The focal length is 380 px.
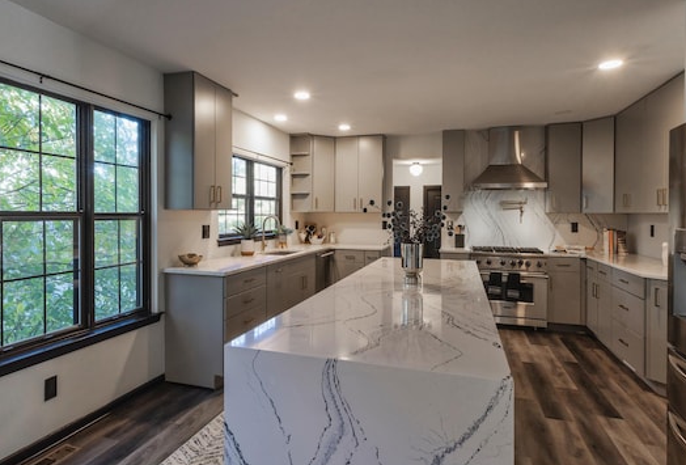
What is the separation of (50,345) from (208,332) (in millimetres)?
998

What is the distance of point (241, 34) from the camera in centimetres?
230

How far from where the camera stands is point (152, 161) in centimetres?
301

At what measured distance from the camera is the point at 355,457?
45.4 inches

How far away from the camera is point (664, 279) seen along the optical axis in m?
2.85

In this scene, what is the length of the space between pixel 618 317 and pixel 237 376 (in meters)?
3.68

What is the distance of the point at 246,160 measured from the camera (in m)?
4.46

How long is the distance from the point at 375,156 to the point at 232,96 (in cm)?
233

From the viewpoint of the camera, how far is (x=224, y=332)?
9.80 ft

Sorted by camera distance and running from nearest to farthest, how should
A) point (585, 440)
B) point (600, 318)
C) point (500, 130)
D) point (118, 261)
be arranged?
point (585, 440) → point (118, 261) → point (600, 318) → point (500, 130)

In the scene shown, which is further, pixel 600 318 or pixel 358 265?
pixel 358 265

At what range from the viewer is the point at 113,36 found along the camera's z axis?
2.37 meters

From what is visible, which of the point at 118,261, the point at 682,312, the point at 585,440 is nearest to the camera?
the point at 682,312

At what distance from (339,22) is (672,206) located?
1.99 meters

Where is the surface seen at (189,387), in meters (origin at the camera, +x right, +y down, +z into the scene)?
(-1.22, 1.22, 3.07)

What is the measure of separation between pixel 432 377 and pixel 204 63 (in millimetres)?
2710

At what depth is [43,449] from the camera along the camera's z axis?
7.32ft

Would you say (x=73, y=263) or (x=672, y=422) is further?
(x=73, y=263)

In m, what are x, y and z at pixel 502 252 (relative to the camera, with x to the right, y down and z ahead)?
(1.95, 0.23, 4.65)

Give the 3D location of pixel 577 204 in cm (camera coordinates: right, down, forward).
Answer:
(283, -34, 452)

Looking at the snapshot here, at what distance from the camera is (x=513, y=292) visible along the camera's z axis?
443cm

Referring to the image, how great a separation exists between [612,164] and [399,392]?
441 cm

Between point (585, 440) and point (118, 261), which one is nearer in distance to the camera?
point (585, 440)
